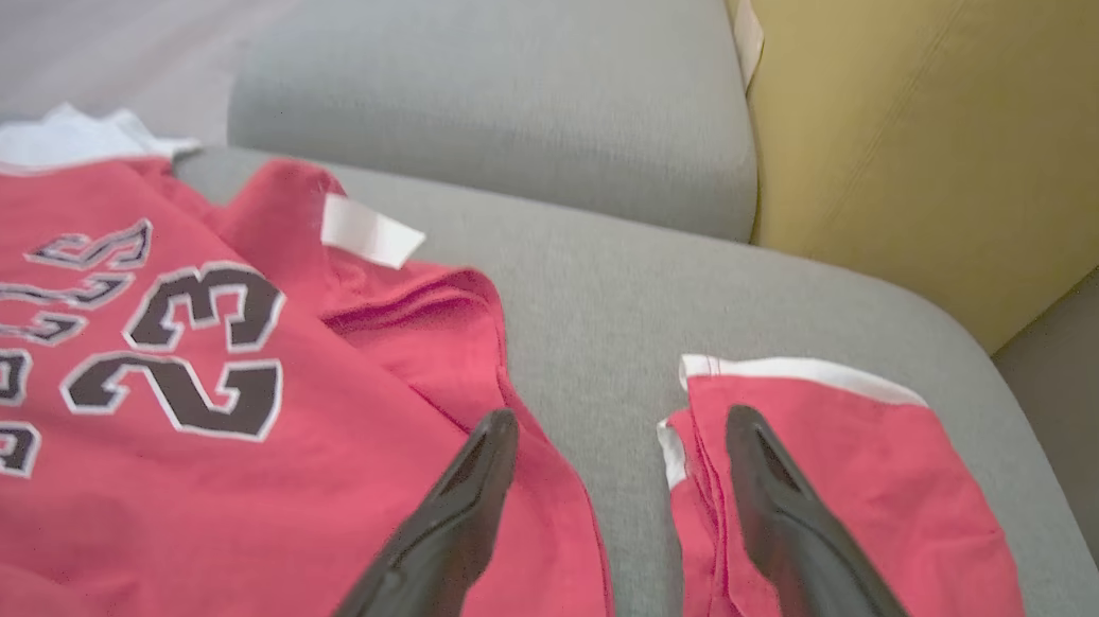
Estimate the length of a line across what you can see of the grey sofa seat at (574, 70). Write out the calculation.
Physical span ≈ 49.9 cm
Opposite edges: (288, 16), (743, 103)
Span in the image = √((743 - 288)² + (103 - 16)²) = 463 px
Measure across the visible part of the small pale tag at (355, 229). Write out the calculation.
Physical span ≈ 4.7 cm
Opposite edges: (324, 216), (411, 253)
Span in the image = √((411 - 324)² + (253 - 216)²) = 95 px
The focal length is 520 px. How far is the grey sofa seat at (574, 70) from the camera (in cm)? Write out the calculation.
Distance = focal length · physical span / span in the image = 520 · 49.9 / 463 = 56.0 cm
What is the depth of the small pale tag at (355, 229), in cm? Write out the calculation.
Distance = focal length · physical span / span in the image = 520 · 4.7 / 95 = 25.7 cm
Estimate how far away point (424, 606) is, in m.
0.07
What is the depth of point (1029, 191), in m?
0.43
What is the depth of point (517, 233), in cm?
34.8
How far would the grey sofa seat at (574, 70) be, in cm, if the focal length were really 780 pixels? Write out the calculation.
Distance = focal length · physical span / span in the image = 780 · 49.9 / 463 = 84.1 cm
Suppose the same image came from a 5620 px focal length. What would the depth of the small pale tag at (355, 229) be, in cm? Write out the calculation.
Distance = focal length · physical span / span in the image = 5620 · 4.7 / 95 = 278.0 cm
